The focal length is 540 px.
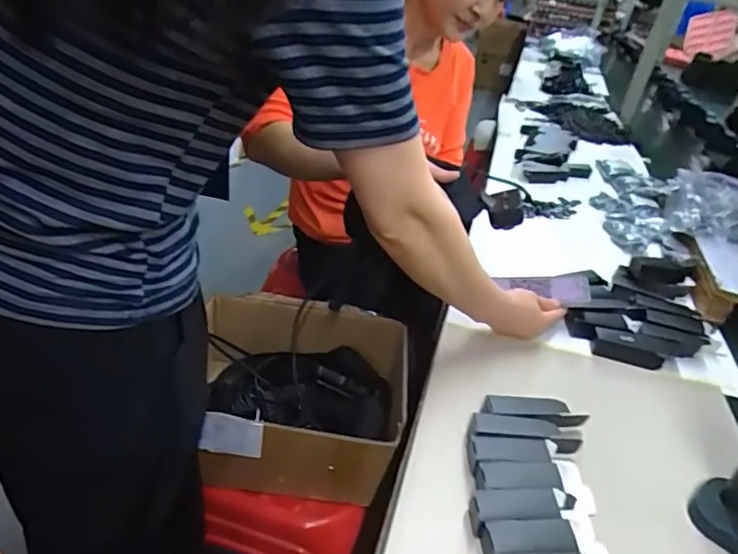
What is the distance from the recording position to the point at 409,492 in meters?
0.505

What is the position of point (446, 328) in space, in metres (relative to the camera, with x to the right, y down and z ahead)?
(0.107, 0.072, 0.747)

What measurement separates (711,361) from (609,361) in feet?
0.511

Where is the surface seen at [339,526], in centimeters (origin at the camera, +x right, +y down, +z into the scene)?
(-4.2, 35.2, 75.9)

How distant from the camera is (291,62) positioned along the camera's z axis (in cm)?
35.7

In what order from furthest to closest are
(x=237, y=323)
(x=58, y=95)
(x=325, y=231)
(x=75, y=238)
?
(x=325, y=231) > (x=237, y=323) > (x=75, y=238) > (x=58, y=95)

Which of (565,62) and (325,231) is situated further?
(565,62)

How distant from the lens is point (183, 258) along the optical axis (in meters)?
0.506

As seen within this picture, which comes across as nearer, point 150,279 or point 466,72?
point 150,279

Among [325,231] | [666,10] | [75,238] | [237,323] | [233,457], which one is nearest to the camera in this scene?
[75,238]

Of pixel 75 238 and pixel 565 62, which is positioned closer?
pixel 75 238

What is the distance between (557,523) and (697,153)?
1.763m

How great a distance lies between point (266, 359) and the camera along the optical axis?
0.895m

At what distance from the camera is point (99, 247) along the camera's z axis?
433mm

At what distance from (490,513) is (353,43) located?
1.304ft

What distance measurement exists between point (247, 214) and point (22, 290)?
2.313 m

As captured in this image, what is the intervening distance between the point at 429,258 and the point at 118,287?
0.928 feet

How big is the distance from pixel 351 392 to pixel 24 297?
0.548m

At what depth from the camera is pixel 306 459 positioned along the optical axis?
0.724 meters

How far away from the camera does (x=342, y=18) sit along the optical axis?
0.351 metres

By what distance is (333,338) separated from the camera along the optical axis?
3.036 feet

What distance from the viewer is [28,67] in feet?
1.150

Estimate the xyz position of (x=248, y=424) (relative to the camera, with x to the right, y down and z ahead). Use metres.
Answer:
(-0.153, 0.188, 0.690)
